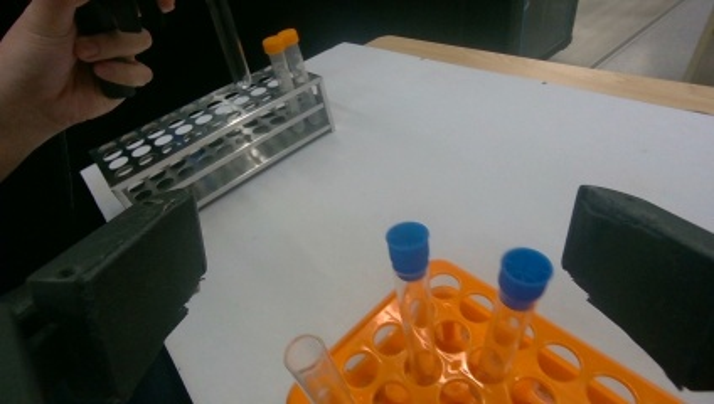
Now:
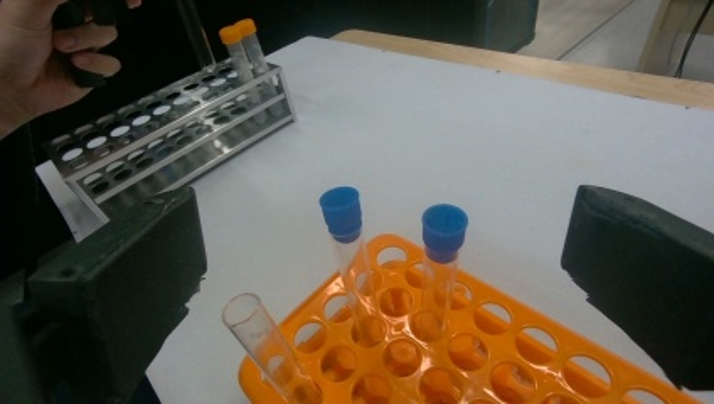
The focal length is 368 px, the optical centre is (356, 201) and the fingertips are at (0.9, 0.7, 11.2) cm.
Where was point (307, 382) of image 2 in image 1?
out of view
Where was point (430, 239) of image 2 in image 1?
[508, 286]
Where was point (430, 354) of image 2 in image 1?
[487, 395]
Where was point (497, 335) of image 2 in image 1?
[566, 382]
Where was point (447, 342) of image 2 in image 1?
[509, 385]
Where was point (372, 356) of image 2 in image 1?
[427, 395]
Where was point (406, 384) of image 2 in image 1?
out of view
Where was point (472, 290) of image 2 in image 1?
[535, 329]
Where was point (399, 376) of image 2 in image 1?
out of view
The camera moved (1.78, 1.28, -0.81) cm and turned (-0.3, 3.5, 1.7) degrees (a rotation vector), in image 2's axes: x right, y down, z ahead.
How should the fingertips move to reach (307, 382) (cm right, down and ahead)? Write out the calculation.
Same point in image 1: out of view, so can't triangulate
Depth: about 16.8 cm
Right of the camera: about -2.3 cm
Down from the camera: about 8.4 cm
Offset = (right, down, depth) - fingertips = (-2.3, 8.4, 16.8) - (0.9, 0.7, 11.2) = (-3.2, 7.7, 5.6) cm
If I closed now, would that point be between the fingertips? no
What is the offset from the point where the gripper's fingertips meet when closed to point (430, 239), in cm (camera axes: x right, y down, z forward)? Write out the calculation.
Same point in image 1: (508, 286)
Lens distortion: small
Corrected for the turn = (508, 286) rotated by (0.3, -3.5, -1.7) degrees = (484, 278)
Disparity in x = 484 - 430 = 54 px
Pixels from centre = 484 - 356 = 128 px
Depth = (focal length * move right - pixels from centre * move ahead) / disparity = (368 * 1.78 - 128 * (-0.81)) / 54 = (655.04 - (-103.68)) / 54 = 758.72 / 54 = 14.1 cm
Right of the camera = (x - centre x) * depth / focal length = (430 - 356) * 14.1 / 368 = 2.8 cm
Down from the camera = (y - centre y) * depth / focal length = (239 - 201) * 14.1 / 368 = 1.5 cm
Offset = (right, down, depth) - fingertips = (2.8, 1.5, 14.1) - (0.9, 0.7, 11.2) = (1.9, 0.8, 2.9) cm
If I closed now, would that point be between the fingertips? no
